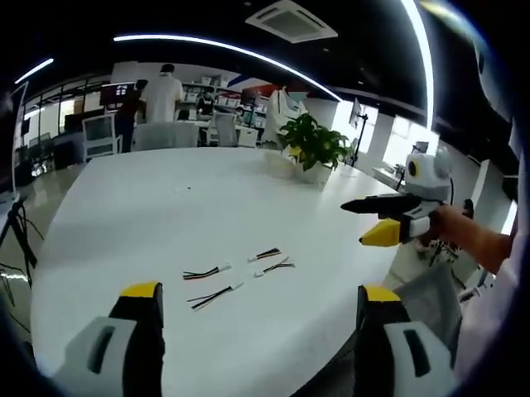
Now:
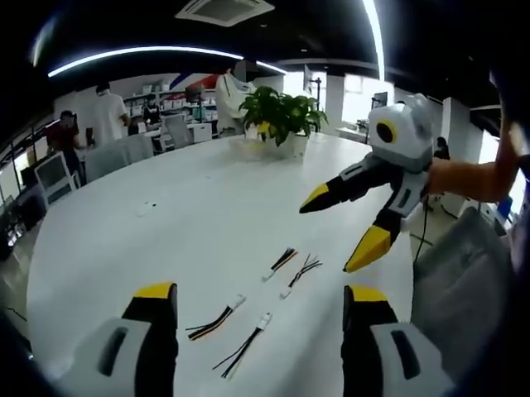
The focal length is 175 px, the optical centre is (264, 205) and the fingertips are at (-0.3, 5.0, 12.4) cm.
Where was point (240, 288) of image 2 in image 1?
[229, 258]
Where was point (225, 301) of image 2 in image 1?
[216, 263]
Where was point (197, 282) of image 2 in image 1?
[196, 250]
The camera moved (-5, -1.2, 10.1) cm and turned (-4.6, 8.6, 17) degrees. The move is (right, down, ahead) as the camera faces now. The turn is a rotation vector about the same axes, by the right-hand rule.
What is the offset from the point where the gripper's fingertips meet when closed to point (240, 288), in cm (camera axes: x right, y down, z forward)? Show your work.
Same point in image 1: (229, 258)
Lens distortion: too large to triangulate
Depth ≈ 22.1 cm
Right of the camera ≈ -3.3 cm
Down from the camera ≈ 11.5 cm
Offset = (right, down, depth) − fingertips = (-3.3, 11.5, 22.1) − (-0.3, 5.0, 12.4) = (-3.0, 6.5, 9.7) cm
Would closing now pinch that exact spot? no
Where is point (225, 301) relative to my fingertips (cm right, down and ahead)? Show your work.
Same point in image 1: (216, 263)
Lens distortion: too large to triangulate
Depth ≈ 20.0 cm
Right of the camera ≈ -5.0 cm
Down from the camera ≈ 12.6 cm
Offset = (right, down, depth) − fingertips = (-5.0, 12.6, 20.0) − (-0.3, 5.0, 12.4) = (-4.7, 7.6, 7.6) cm
Would closing now pinch that exact spot? no
